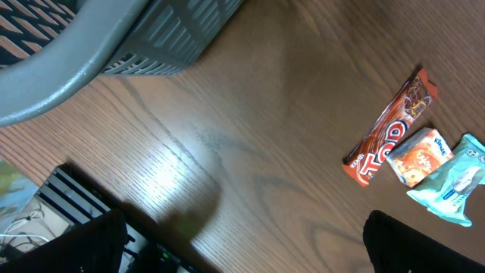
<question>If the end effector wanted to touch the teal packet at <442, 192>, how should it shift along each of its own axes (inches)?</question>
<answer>In the gripper's own frame, the offset from the fingertips to the teal packet at <442, 192> is 10.8 in right, 5.7 in down and 7.8 in forward.</answer>
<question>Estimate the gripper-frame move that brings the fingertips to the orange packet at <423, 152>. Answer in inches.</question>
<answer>In gripper coordinates, the offset from the fingertips to the orange packet at <423, 152> is 9.6 in right, 3.7 in down and 8.7 in forward.</answer>
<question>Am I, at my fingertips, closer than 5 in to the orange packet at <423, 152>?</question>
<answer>No.</answer>
